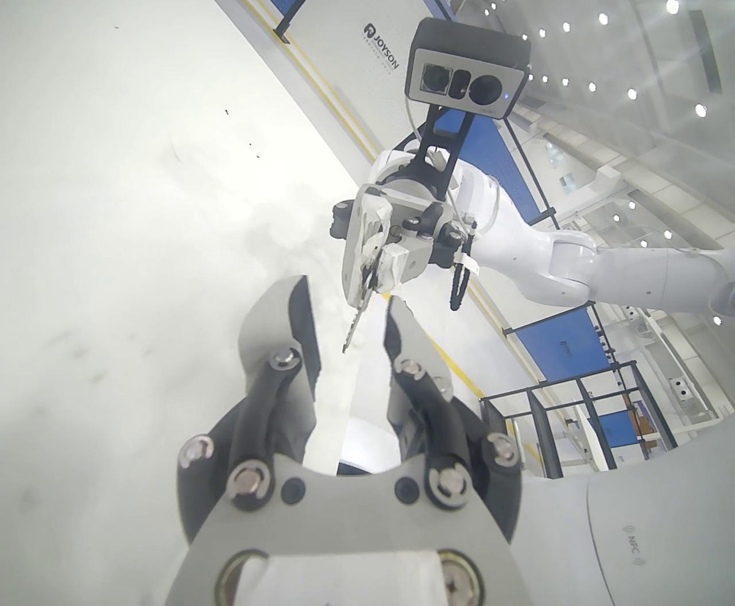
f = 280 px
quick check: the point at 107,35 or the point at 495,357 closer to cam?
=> I'd say the point at 107,35.
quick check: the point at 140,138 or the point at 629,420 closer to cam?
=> I'd say the point at 140,138.
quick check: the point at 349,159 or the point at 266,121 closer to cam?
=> I'd say the point at 266,121.
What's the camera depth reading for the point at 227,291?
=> Roughly 24.2 centimetres from the viewpoint.
